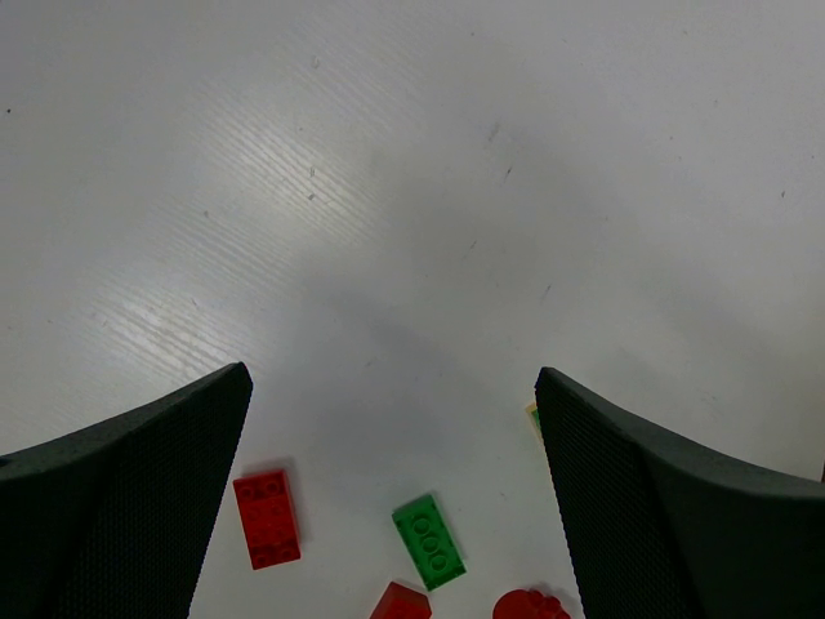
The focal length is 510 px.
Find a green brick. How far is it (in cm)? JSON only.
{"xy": [419, 522], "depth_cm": 35.3}
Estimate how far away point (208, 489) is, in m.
0.121
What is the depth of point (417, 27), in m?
0.316
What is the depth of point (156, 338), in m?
0.313
